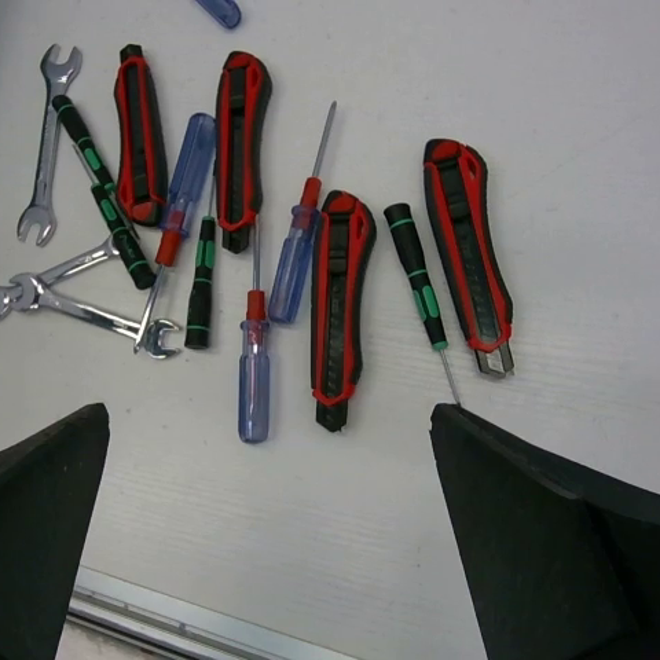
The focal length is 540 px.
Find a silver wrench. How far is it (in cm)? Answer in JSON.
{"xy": [39, 216], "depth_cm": 44.1}
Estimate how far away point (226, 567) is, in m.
0.355
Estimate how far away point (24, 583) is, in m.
0.099
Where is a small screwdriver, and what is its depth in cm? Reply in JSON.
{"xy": [253, 360], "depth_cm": 36.4}
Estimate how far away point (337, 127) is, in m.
0.388
